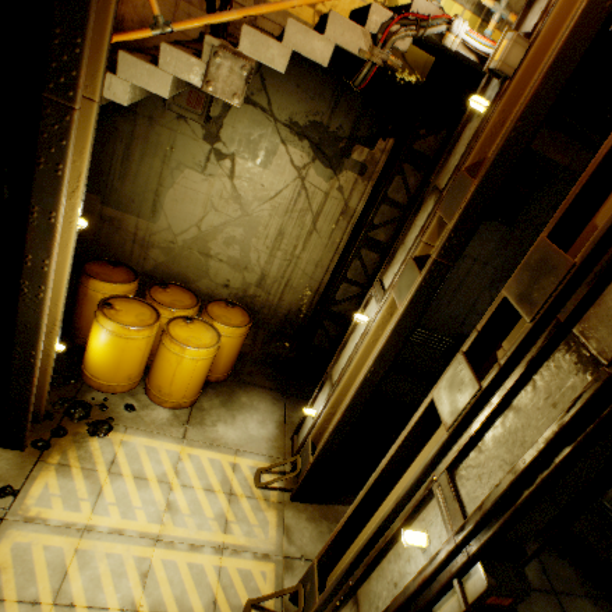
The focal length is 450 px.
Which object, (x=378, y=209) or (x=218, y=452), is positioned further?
(x=378, y=209)

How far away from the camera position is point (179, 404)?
22.4ft

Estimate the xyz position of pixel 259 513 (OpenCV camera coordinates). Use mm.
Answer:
(-574, 2740, 5920)

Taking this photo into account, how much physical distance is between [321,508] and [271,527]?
2.76 feet

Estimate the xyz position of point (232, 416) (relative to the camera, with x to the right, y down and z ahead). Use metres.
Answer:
(-1.12, 1.75, 7.19)

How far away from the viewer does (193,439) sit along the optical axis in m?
6.55

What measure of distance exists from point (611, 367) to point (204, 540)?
4938mm

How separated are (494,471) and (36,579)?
4.46m

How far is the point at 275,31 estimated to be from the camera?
20.5 feet

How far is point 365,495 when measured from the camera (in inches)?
165

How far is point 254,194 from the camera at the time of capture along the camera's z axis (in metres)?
7.40

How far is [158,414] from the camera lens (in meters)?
6.71

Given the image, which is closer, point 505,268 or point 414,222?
point 414,222

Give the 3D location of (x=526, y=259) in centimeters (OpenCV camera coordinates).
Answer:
(154, -32, 295)

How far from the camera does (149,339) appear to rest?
6.48 meters

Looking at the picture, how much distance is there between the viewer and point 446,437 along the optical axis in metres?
3.21

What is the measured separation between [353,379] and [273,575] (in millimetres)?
2485

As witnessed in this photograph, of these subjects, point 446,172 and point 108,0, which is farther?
point 446,172

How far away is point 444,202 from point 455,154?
0.75 m

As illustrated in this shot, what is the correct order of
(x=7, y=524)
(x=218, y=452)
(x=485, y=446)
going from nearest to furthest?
(x=485, y=446) → (x=7, y=524) → (x=218, y=452)

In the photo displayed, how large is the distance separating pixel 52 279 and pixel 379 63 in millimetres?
3837

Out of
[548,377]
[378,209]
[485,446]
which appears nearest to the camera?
[548,377]

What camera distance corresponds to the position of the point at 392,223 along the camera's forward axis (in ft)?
23.3
